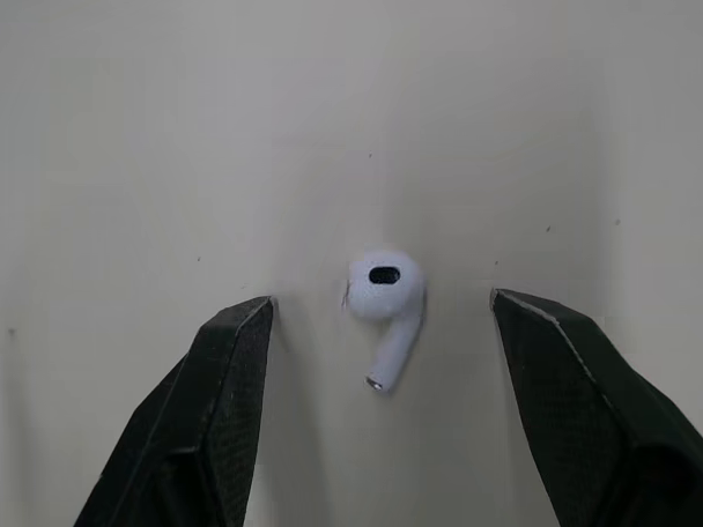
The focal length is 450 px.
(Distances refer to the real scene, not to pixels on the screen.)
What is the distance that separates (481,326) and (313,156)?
5.4 cm

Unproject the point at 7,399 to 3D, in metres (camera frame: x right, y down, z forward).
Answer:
(-0.084, 0.033, 0.109)

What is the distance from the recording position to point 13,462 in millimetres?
109

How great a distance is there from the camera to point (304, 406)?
4.09 inches

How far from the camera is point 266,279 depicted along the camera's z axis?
10.4 cm

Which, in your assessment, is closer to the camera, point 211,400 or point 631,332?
point 211,400

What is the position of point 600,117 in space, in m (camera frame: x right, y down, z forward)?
(0.056, -0.033, 0.101)

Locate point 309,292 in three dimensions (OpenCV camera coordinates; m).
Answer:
(-0.010, 0.007, 0.103)

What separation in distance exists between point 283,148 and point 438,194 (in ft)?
0.120

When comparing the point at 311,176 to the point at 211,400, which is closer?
the point at 211,400

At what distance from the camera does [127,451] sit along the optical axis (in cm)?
6.1

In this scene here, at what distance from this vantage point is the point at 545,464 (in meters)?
0.078

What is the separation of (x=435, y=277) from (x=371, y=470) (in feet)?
0.154

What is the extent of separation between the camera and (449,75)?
10.1cm

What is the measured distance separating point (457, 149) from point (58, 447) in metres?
0.119

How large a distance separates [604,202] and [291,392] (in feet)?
0.274

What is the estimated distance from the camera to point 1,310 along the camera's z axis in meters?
0.108

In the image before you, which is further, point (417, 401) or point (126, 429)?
point (417, 401)

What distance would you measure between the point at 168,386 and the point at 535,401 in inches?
2.46

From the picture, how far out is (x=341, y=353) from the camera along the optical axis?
10.3 centimetres

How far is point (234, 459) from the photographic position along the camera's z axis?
70mm
